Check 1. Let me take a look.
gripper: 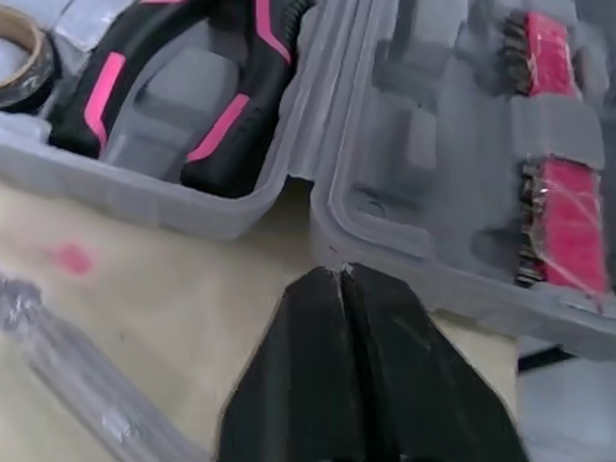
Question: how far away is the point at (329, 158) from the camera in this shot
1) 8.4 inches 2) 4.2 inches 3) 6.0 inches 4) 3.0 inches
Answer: 3)

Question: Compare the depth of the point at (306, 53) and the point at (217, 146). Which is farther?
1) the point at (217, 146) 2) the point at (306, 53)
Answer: 2)

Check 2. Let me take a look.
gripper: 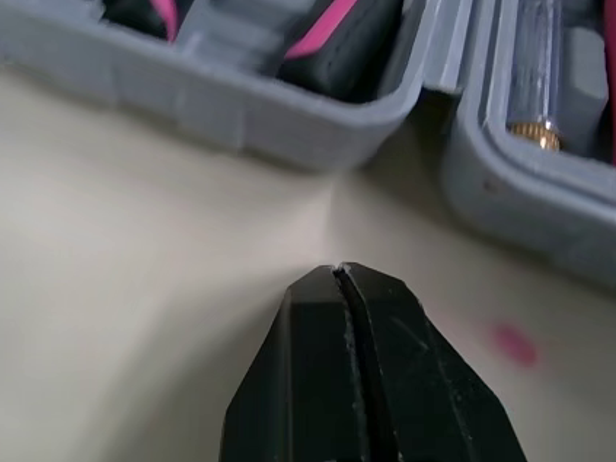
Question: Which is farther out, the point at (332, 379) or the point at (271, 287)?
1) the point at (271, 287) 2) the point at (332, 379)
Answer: 1)

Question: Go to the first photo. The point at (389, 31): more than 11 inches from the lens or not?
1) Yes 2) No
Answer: 2)

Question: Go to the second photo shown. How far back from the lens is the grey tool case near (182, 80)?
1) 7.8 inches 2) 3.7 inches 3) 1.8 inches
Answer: 2)

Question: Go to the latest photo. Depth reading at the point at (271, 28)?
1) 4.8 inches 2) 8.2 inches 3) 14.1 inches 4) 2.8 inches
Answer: 1)

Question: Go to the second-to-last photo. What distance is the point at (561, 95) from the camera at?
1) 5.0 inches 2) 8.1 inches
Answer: 2)

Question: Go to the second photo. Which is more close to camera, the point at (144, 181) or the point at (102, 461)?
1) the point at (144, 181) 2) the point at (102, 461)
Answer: 2)

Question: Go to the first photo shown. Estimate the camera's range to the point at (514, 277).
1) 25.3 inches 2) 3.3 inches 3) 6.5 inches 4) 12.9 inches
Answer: 3)

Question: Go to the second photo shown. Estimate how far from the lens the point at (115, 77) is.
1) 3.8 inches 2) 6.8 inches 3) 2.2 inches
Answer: 1)

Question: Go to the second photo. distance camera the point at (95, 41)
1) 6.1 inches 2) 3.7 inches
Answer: 2)

